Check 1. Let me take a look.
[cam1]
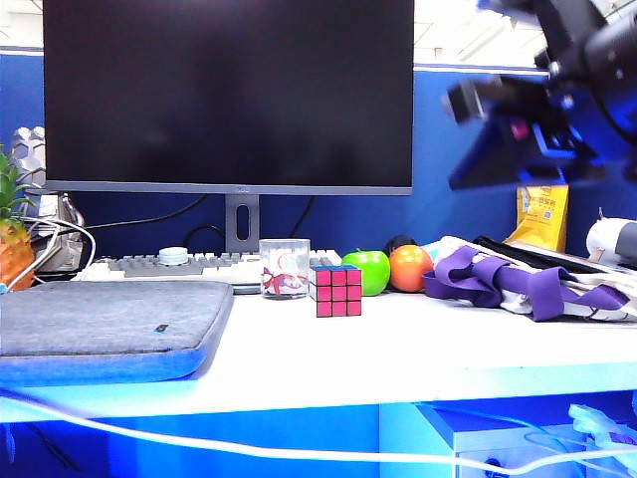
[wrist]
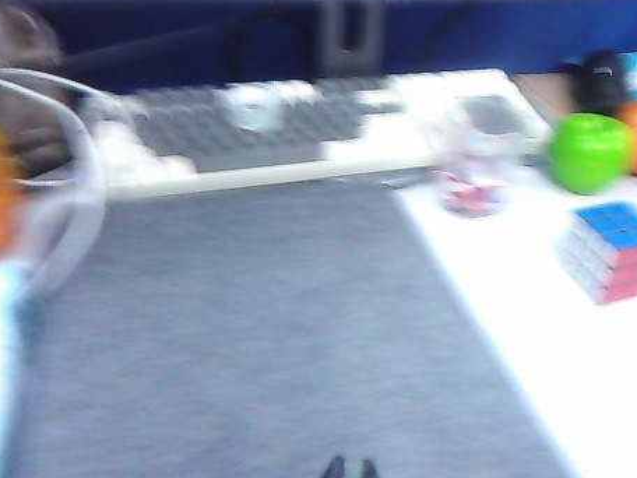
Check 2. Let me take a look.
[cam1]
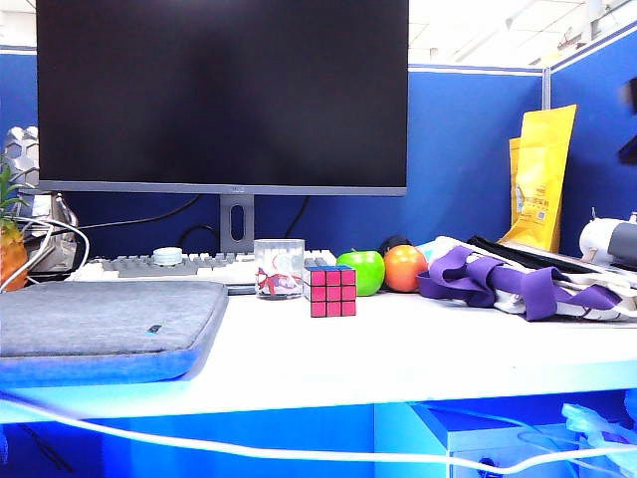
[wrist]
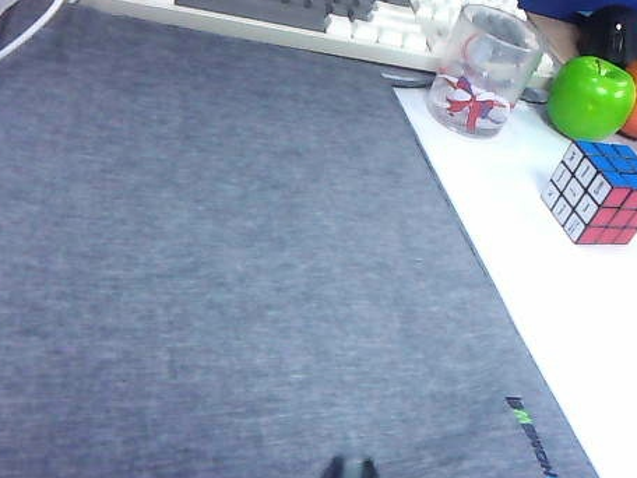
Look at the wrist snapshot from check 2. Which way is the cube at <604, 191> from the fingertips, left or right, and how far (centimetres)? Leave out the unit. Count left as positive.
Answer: -14
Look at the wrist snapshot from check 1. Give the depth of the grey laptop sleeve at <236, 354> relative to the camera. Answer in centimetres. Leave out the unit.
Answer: 39
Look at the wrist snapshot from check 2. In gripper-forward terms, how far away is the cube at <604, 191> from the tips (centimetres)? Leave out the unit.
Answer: 34
